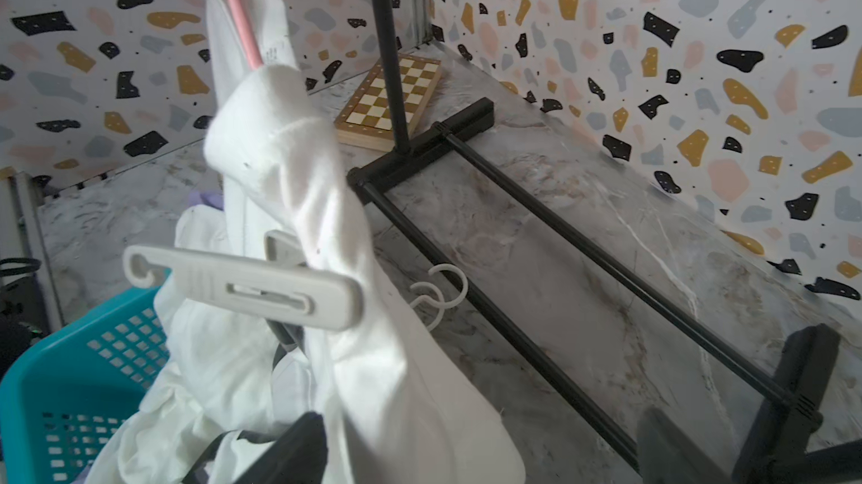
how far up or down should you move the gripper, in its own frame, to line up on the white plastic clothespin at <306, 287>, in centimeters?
3.0 centimeters up
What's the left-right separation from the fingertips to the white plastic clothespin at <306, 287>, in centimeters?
4.5 centimeters left
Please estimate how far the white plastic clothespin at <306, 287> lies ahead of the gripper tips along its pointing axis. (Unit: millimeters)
roughly 15 millimeters
